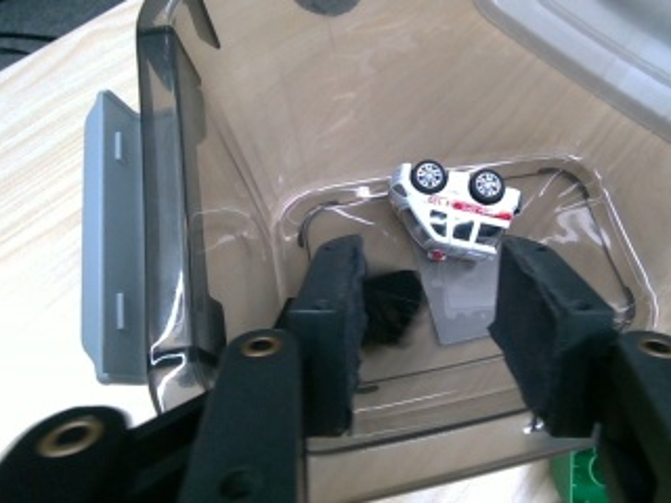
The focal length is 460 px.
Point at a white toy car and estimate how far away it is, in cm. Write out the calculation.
Location: (458, 206)
Opposite edges: (397, 211), (518, 211)
Size in the image = 518 - 397 = 121 px
Actual size ≈ 6.0 cm
Distance from the camera = focal length × actual size / size in the image = 460 × 6.0 / 121 = 22.8 cm
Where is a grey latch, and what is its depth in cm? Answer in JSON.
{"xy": [112, 309], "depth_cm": 11.7}
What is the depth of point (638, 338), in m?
0.072
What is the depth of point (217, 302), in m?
0.118
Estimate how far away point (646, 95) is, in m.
0.300
